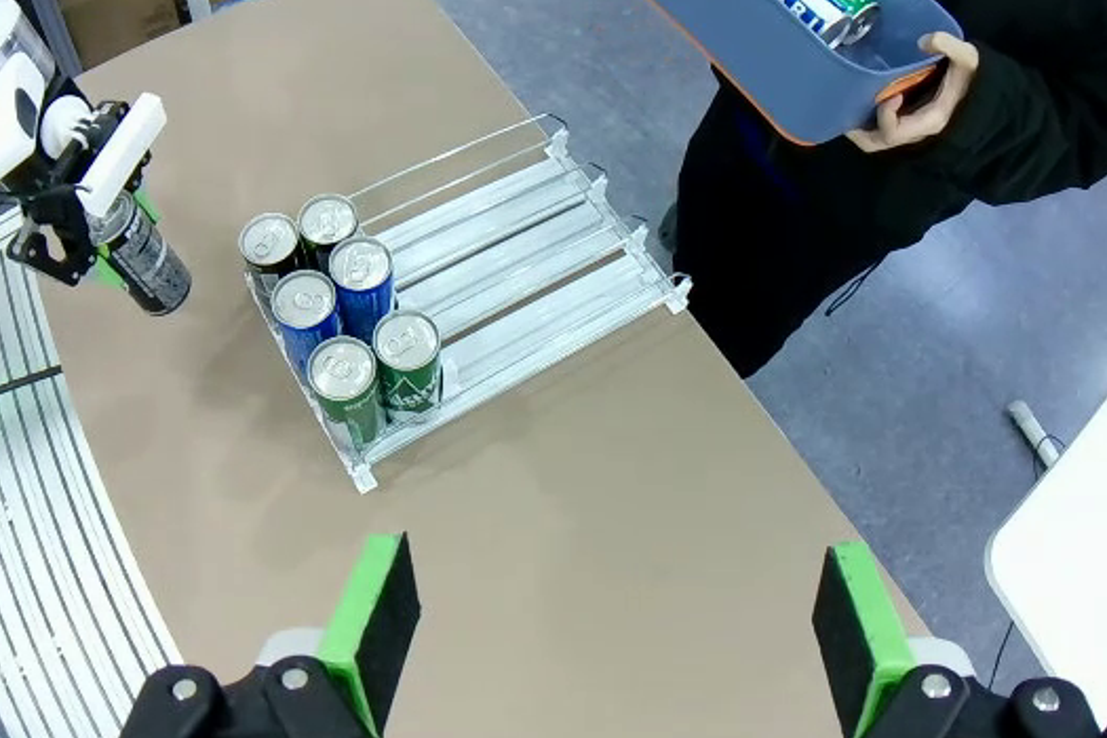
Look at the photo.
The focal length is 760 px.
Operator: Does the green can seen at (x=405, y=338) fit in 0.03 m of space side to side?
Robot: No.
Operator: Tell me how far into the scene the green can seen at (x=405, y=338) sits, measured from the camera. Measure in metres. Number only.
Robot: 0.566
